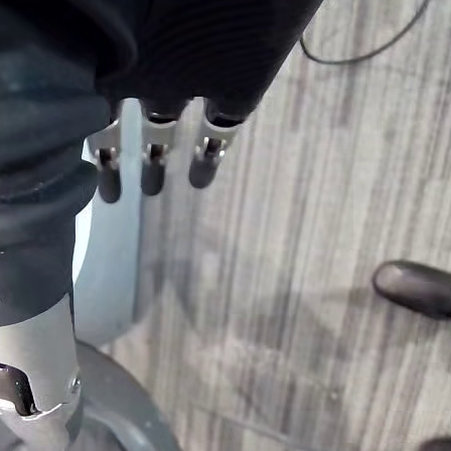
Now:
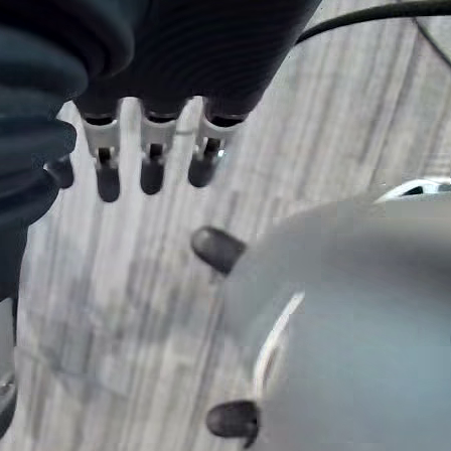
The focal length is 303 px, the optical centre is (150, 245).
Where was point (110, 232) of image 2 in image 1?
[311, 252]
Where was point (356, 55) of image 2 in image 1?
out of view
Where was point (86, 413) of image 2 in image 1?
out of view
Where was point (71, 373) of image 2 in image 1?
[274, 429]
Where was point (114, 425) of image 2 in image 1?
out of view
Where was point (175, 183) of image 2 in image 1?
[411, 179]
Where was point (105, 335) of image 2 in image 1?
[320, 382]
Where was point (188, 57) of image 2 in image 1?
on the gripper
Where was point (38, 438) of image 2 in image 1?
out of view
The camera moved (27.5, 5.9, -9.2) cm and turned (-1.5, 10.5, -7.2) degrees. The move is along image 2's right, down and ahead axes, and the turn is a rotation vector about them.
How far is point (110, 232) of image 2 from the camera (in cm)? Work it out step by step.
In image 1: (311, 252)
Lens distortion: small
Without the rotation = (311, 252) rotated by (1.5, -10.5, 7.2) degrees = (244, 259)
Parallax in x = 244 − 110 = 134 px
Pixels from centre = 244 − 150 = 94 px
Depth = (focal length × move right − pixels from centre × move ahead) / parallax = (303 × 27.5 − 94 × (-9.2)) / 134 = (8332.5 − (-864.8)) / 134 = 9197.3 / 134 = 68.6 cm
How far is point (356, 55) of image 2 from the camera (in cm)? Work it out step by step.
In image 1: out of view, so can't triangulate
Depth ≈ 51.3 cm
